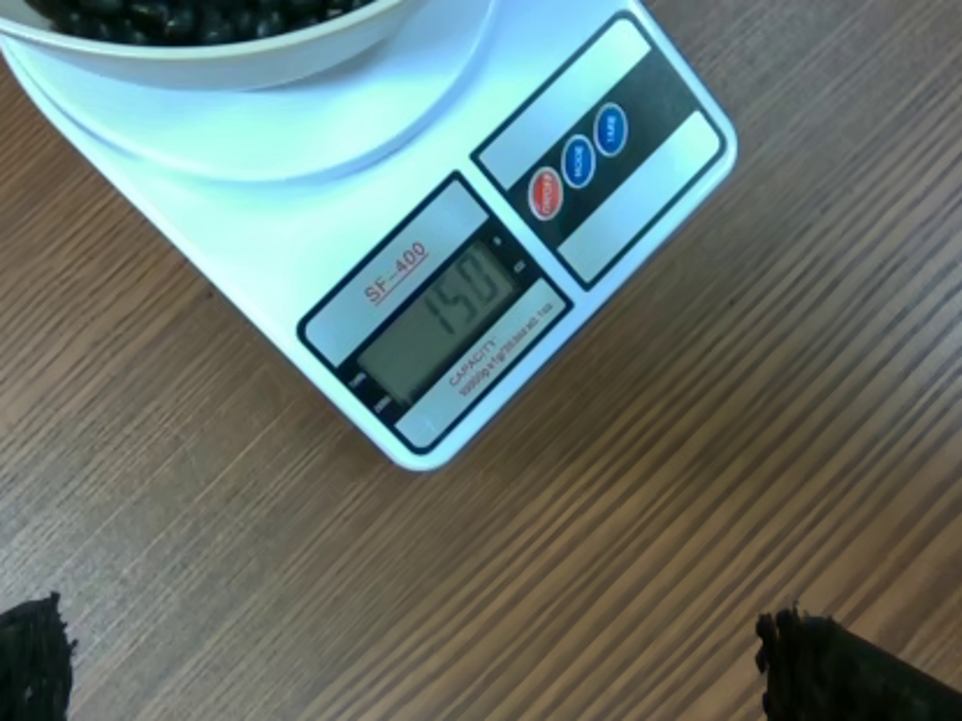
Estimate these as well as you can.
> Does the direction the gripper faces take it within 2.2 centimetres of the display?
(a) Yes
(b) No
(a) Yes
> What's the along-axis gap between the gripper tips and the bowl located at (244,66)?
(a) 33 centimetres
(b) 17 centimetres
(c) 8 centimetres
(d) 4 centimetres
(c) 8 centimetres
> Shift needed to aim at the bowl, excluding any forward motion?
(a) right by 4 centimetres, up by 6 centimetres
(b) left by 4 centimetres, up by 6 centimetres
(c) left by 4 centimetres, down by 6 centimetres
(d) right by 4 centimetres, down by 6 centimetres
(b) left by 4 centimetres, up by 6 centimetres
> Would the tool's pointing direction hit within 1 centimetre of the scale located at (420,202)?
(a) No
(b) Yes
(a) No
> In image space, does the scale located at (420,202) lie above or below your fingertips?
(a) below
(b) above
(b) above
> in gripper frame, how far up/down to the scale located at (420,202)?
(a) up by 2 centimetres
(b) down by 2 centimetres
(a) up by 2 centimetres
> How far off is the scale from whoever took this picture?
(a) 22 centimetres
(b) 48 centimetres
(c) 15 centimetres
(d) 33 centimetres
(a) 22 centimetres
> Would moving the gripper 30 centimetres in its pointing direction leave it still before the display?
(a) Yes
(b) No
(b) No
